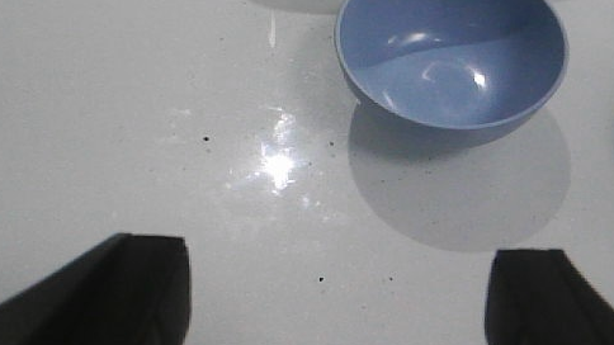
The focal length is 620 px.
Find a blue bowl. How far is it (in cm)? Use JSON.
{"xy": [447, 42], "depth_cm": 42.5}
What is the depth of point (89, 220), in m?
0.358
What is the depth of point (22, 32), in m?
0.438
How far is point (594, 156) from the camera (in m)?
0.386
